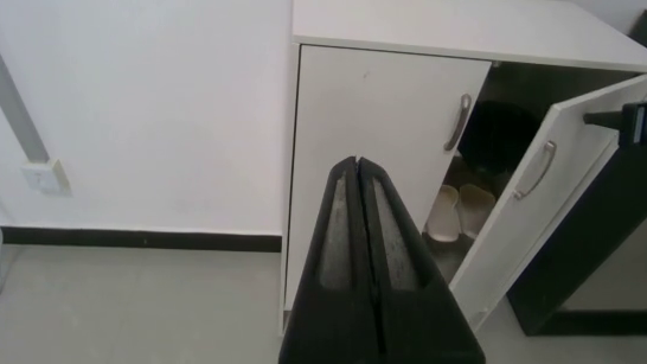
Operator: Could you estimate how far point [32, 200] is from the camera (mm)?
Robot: roughly 1052 millimeters
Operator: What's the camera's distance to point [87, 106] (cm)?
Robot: roughly 86.5 centimeters
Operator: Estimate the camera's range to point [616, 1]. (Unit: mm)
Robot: roughly 771 millimeters
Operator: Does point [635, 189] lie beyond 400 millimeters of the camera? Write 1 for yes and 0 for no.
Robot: 1
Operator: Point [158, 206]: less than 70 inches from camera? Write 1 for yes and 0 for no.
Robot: 1
